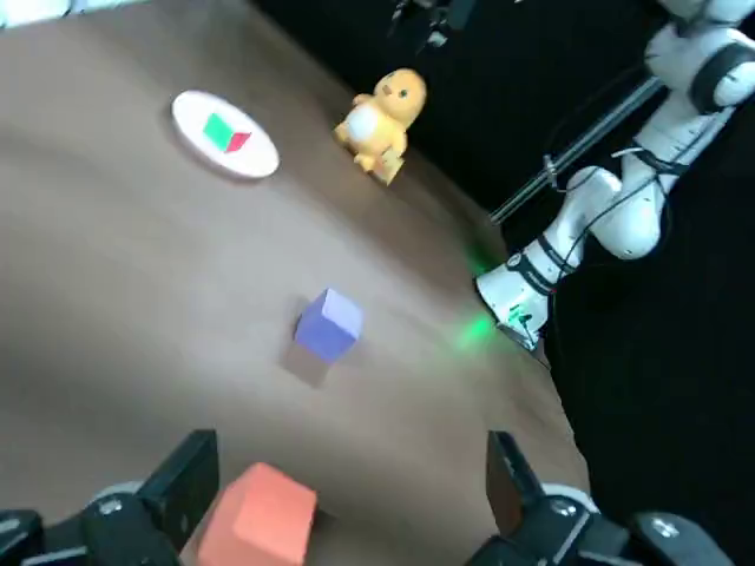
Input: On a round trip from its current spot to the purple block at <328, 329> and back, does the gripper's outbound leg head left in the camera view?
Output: Yes
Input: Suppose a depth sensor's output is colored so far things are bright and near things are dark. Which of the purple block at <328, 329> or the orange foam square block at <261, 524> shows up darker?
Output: The orange foam square block
